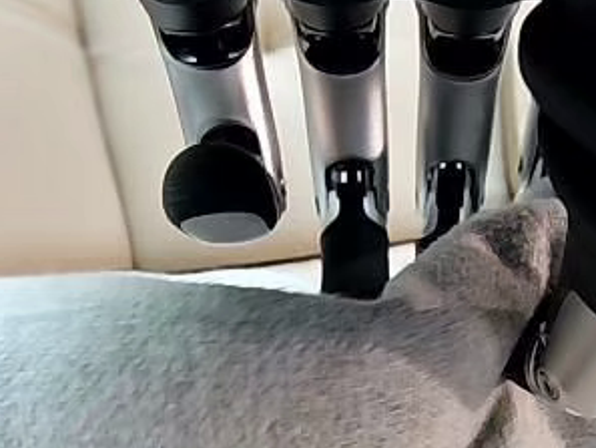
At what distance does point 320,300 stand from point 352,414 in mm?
16

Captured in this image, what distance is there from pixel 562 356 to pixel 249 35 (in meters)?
0.096

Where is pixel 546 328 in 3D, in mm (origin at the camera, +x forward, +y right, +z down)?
(86, 36, 15)

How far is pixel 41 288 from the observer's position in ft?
0.327

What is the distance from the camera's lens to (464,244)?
3.73 inches

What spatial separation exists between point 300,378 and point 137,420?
0.076ft

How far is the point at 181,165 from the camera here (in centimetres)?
14.5

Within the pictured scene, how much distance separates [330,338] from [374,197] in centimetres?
7.3

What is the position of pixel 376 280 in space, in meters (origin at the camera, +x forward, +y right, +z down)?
(0.141, 0.018, 0.012)

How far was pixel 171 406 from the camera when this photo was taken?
0.276 ft

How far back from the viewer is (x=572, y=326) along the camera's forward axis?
0.079 metres

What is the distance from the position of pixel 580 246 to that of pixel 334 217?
0.081m

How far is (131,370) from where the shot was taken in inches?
3.42

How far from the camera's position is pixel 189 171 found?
0.469 ft

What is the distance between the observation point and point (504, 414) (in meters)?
0.087

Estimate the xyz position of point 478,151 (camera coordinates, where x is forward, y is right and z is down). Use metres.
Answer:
(0.154, 0.045, -0.018)

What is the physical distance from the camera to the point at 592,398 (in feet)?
0.276

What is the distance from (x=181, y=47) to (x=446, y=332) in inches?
3.29
